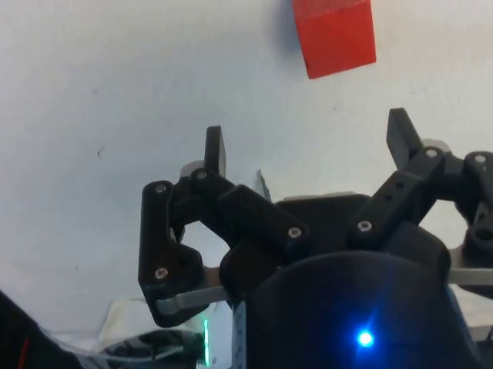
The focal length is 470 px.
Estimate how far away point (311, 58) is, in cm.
32.6
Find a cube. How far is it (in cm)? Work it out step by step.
Position in the image: (333, 34)
Edges: (299, 39), (373, 32)
Span in pixels = √((373 - 299)² + (39 - 32)²) = 74 px
Physical span ≈ 4.9 cm
Distance = focal length · physical span / span in pixels = 470 · 4.9 / 74 = 31.1 cm
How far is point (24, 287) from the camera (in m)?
0.631
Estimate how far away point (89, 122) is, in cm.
42.6
